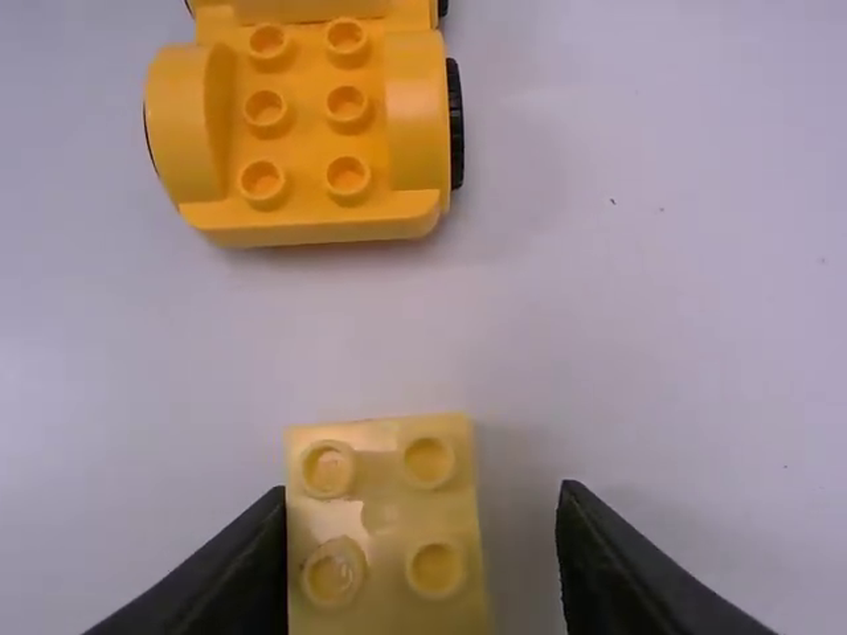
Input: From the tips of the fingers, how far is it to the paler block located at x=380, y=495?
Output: 1.5 centimeters
